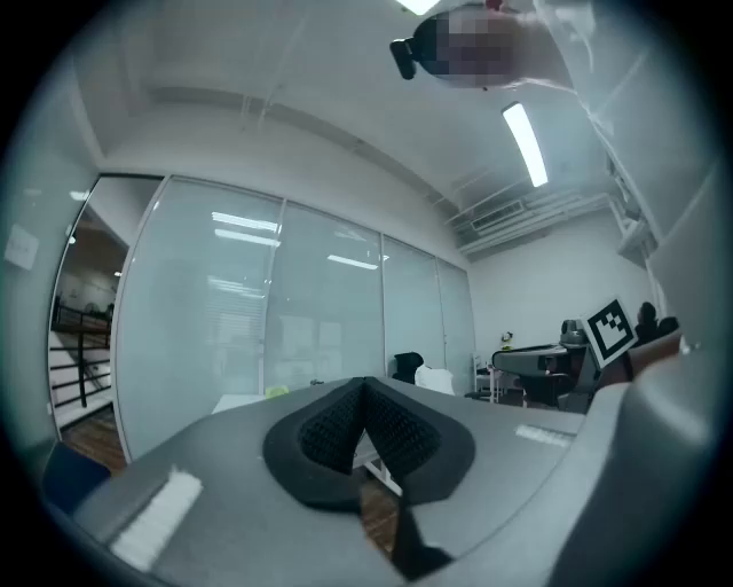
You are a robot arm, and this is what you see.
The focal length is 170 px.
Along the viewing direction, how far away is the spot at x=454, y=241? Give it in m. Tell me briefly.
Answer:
Roughly 3.12 m from the viewpoint.
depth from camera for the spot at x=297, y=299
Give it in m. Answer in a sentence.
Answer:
I'd say 1.23 m.
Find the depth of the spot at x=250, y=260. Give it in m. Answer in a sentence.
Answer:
I'd say 1.07 m.
